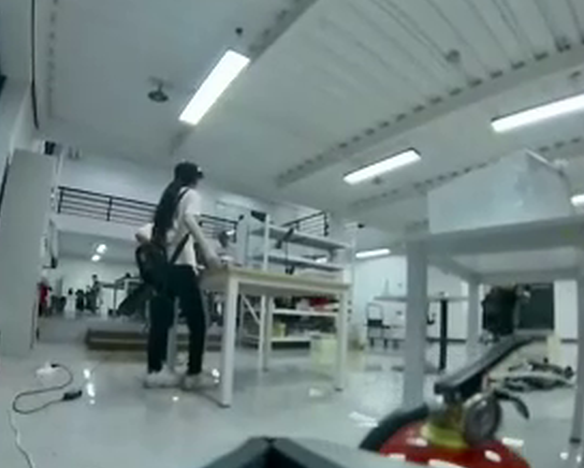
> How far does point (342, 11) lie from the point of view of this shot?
2.32 metres.
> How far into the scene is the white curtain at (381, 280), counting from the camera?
No white curtain in view, so I can't say.
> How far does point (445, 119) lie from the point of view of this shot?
That's 3.42 metres.
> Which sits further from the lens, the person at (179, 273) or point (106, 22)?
Point (106, 22), I'd say.
